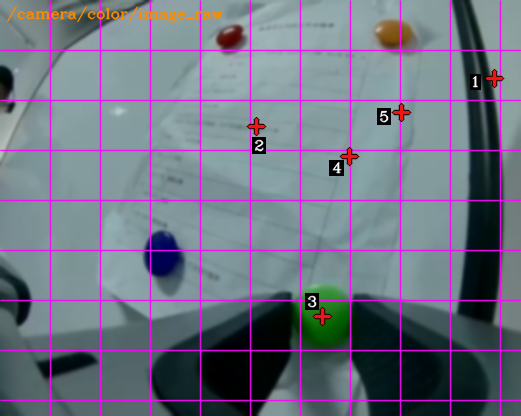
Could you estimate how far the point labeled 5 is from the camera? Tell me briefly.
114 millimetres or so.
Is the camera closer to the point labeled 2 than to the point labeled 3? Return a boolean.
False
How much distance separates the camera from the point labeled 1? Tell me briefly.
Roughly 89 millimetres from the viewpoint.
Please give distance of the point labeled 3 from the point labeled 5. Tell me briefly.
Approximately 127 millimetres.
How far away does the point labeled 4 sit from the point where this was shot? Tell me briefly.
121 millimetres from the camera.
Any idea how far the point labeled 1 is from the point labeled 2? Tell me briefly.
Around 173 millimetres.
